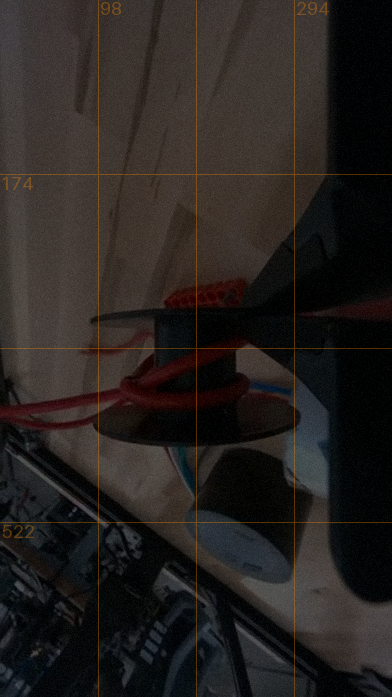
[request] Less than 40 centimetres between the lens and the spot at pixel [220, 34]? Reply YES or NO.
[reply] YES.
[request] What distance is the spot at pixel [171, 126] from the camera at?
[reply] About 20.3 centimetres.
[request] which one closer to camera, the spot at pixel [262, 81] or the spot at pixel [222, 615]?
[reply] Should be the spot at pixel [262, 81].
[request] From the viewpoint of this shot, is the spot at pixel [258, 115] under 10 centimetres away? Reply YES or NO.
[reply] NO.
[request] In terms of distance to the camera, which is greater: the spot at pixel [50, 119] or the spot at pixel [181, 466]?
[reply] The spot at pixel [181, 466] sits farther back.
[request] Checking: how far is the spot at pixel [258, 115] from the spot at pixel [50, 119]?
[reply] Roughly 15.0 centimetres in a straight line.
